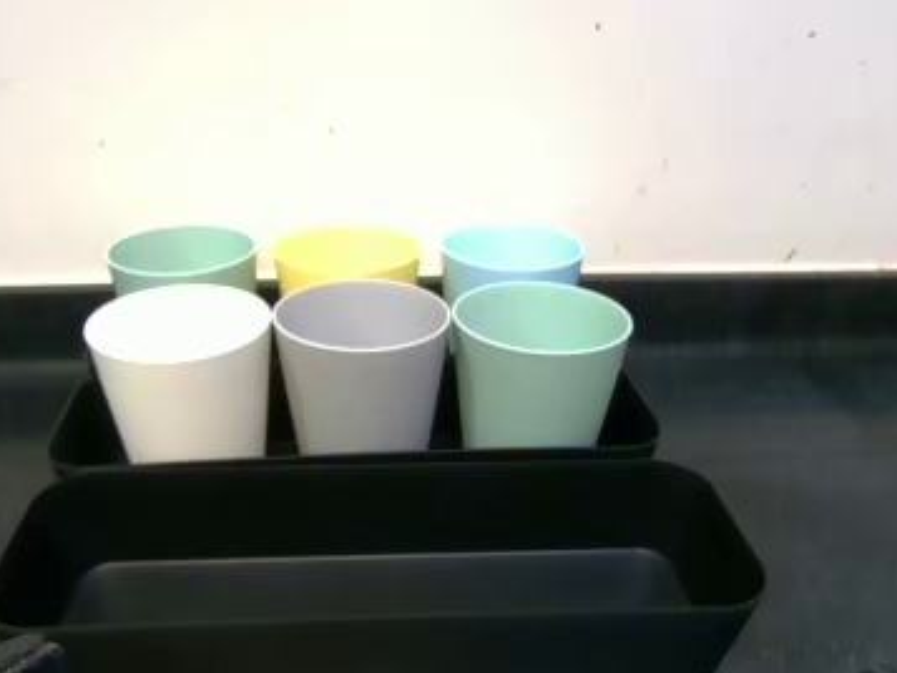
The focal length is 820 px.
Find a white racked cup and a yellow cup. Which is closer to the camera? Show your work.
White racked cup: at (174, 337), depth ≈ 35.6 cm
Yellow cup: at (337, 252), depth ≈ 43.0 cm
Depths: 35.6 < 43.0
Closer to the camera: white racked cup
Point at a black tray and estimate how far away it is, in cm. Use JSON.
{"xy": [232, 578], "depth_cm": 33.3}
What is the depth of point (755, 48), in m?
0.442
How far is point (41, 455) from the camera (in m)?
0.405
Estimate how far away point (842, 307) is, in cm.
51.2
